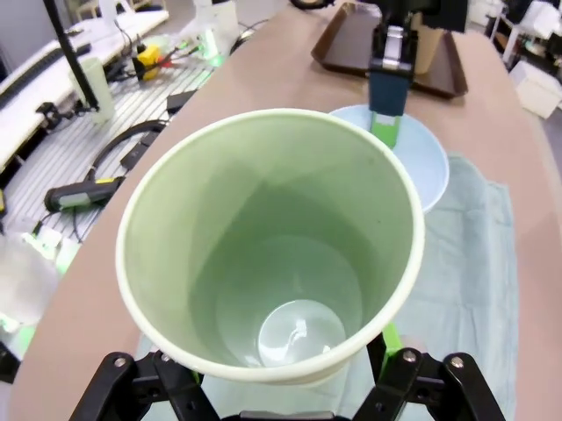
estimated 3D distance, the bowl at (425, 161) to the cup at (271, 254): 0.162 meters
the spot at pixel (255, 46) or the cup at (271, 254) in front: the cup at (271, 254)
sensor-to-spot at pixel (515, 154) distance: 0.406 meters
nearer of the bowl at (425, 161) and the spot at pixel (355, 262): the spot at pixel (355, 262)
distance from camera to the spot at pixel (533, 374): 0.228 meters
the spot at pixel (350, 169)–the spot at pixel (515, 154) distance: 0.460 meters
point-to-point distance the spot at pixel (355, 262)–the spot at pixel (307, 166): 0.051 meters
